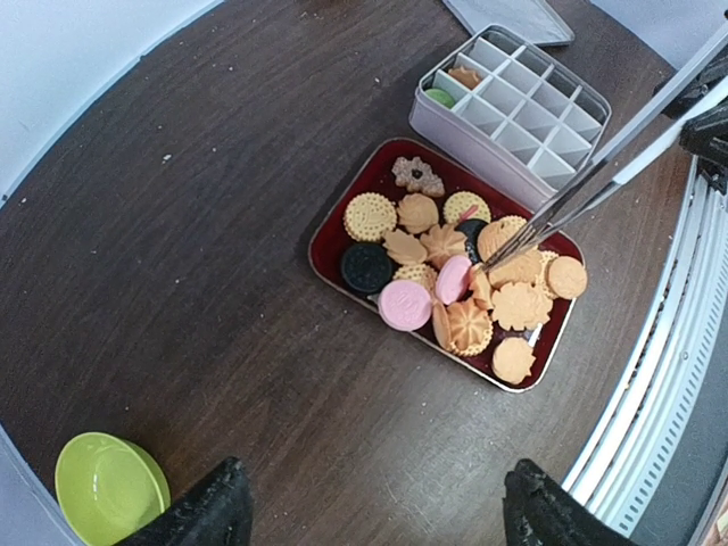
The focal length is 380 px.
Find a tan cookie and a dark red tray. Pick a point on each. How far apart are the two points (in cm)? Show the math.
Tan cookie: at (370, 215), depth: about 34.3 cm
Dark red tray: at (375, 176), depth: about 36.4 cm
Gap in the image plane: about 4.3 cm
Depth gap = 36.4 - 34.3 = 2.1 cm
Total distance = sqrt(gap in the image plane^2 + depth gap^2) = sqrt(4.3^2 + 2.1^2) = 4.8 cm
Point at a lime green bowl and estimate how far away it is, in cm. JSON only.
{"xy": [112, 489], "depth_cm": 26.0}
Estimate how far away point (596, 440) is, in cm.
32.3
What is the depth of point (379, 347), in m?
0.329
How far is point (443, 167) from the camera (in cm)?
36.5
